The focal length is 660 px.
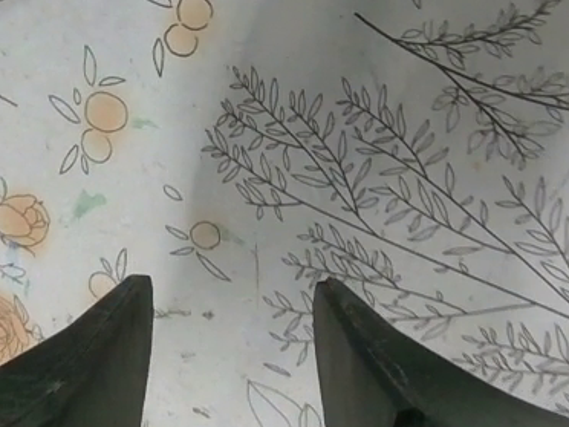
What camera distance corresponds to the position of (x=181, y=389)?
7.58 inches

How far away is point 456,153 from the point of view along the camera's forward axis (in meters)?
0.16

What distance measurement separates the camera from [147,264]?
0.18m

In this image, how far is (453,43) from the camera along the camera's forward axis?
0.508 ft

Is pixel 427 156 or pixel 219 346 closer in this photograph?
pixel 427 156

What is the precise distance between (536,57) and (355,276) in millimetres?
67

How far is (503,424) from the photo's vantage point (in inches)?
2.79

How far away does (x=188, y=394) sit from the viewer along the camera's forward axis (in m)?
0.19

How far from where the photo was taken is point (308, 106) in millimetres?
165

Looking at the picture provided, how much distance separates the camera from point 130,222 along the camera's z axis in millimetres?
183

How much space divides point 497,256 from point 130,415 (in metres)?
0.10

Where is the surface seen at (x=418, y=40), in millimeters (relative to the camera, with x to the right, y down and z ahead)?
(31, -40, 156)

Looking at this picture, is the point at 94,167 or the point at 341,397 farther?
the point at 94,167

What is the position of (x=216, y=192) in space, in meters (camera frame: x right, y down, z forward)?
(-0.019, -0.006, 0.176)

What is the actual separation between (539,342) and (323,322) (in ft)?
0.21

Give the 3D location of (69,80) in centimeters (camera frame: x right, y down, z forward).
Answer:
(-5.9, -3.6, 17.6)

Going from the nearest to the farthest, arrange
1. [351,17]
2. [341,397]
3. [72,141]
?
1. [341,397]
2. [351,17]
3. [72,141]

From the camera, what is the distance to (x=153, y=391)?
0.20m

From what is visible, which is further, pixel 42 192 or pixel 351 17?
pixel 42 192

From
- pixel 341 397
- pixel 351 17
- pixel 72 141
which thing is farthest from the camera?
pixel 72 141

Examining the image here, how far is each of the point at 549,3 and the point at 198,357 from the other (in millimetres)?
127

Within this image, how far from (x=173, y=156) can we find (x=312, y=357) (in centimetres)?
6.6

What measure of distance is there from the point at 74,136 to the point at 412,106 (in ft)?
0.30
